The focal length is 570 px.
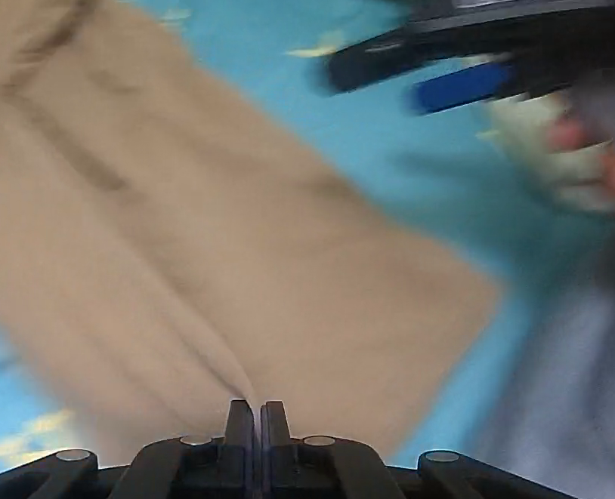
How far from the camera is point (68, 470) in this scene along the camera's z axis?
8.4cm

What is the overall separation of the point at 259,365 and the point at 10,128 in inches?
9.91

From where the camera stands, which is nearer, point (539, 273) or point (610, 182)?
point (610, 182)

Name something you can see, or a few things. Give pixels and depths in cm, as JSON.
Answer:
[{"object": "turquoise bed sheet", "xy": [327, 5], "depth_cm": 54.7}, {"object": "tan shirt", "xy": [131, 177], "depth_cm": 33.3}]

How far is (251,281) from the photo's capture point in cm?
31.4

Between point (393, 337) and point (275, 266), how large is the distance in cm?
7.8

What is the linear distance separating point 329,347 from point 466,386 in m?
0.08

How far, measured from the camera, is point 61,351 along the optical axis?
0.915 ft

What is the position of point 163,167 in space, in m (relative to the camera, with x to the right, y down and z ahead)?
(-0.089, -0.052, 0.340)

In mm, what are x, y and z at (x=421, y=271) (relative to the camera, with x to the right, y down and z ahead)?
(69, 13, 335)

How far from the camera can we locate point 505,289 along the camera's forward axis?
34.7 cm

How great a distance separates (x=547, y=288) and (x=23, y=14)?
1.571 feet

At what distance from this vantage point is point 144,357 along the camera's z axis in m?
0.28

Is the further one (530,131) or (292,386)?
(530,131)

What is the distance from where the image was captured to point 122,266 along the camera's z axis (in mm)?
310

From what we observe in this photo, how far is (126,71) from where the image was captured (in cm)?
38.8

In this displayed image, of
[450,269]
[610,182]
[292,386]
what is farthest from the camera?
[450,269]

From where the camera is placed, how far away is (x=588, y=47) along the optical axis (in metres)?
0.20
